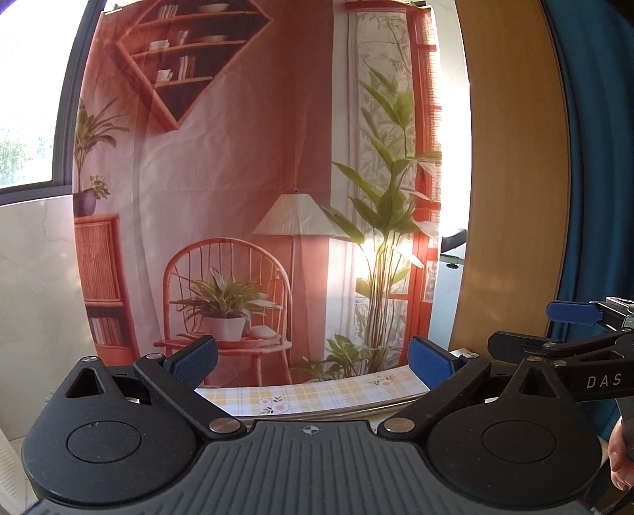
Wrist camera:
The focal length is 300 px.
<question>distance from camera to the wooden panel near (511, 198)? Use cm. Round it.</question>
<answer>68</answer>
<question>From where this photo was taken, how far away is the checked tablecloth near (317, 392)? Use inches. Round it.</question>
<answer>26</answer>
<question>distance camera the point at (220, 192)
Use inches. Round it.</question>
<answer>32</answer>
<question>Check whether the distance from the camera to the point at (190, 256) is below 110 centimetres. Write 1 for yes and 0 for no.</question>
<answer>1</answer>
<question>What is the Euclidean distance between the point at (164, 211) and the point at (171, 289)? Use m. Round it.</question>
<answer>0.24</answer>
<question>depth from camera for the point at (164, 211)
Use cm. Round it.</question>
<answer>79</answer>
